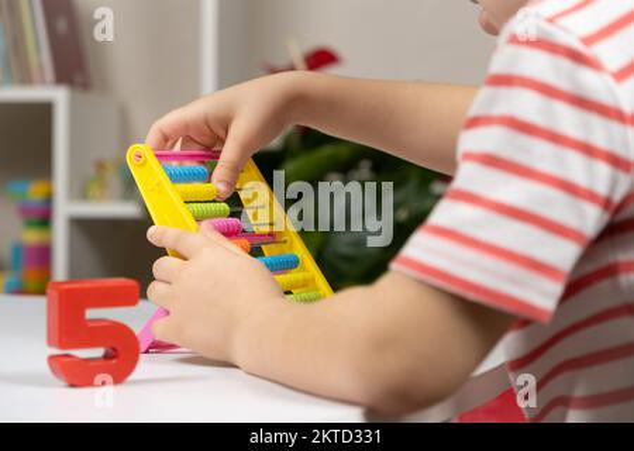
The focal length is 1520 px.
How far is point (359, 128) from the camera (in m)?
1.177
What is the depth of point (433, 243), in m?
0.877
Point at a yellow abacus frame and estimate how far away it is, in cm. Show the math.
Location: (248, 196)
Edge pixels: (128, 165), (331, 289)
Span in pixels = sqrt((331 - 128)**2 + (289 - 165)**2) = 238 px
Physical span ~ 17.0 cm
Distance from the camera = focal length * physical span / span in pixels = 1520 * 17.0 / 238 = 108.6 cm
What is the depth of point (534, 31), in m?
0.893
